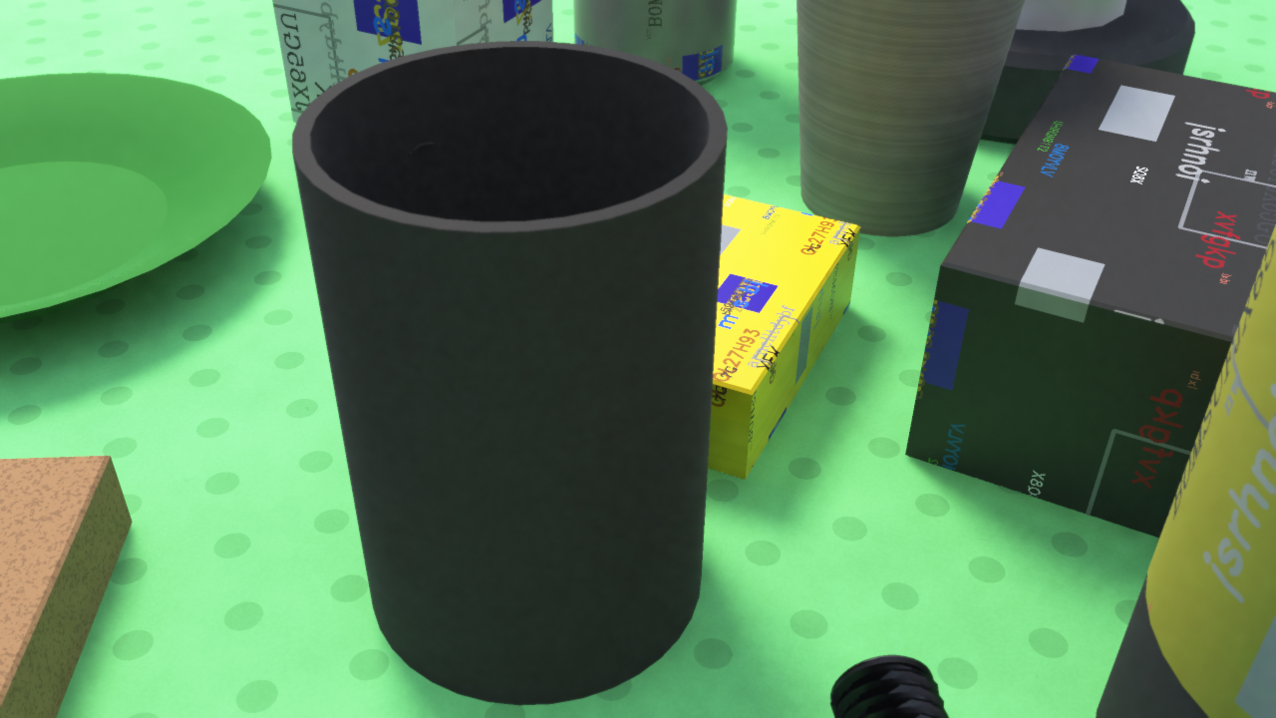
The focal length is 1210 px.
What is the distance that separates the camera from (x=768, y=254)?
329 mm

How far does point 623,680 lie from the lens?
24.7 centimetres

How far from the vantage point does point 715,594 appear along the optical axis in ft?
0.874

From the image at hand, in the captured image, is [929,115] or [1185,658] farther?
[929,115]

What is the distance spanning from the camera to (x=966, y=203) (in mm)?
410

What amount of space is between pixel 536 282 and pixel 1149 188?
186 mm

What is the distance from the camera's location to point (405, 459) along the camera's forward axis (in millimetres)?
210

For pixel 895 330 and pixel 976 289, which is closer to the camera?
pixel 976 289

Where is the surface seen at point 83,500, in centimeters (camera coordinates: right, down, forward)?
(-11.8, 3.0, 25.7)

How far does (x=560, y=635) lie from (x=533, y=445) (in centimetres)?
4.8

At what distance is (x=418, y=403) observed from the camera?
0.657 feet

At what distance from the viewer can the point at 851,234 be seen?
338mm

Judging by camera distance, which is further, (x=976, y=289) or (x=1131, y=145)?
(x=1131, y=145)

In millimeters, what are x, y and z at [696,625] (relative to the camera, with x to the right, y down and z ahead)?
(13, 57, 259)

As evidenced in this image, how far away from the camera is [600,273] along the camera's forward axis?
186mm

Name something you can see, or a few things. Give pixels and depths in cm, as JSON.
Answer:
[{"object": "mug", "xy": [521, 352], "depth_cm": 19.1}]

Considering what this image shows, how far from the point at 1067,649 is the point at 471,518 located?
132 millimetres

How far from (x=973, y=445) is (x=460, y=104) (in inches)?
5.77
